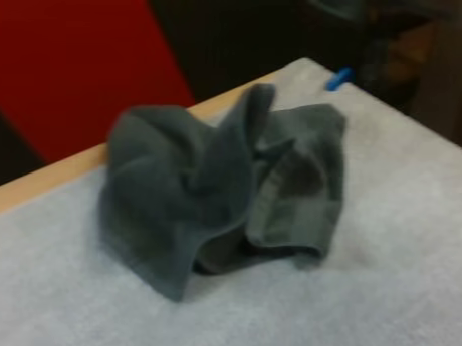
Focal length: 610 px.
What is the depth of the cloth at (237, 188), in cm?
62.5
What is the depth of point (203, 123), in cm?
68.2
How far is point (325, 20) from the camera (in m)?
1.069
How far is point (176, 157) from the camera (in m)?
0.594
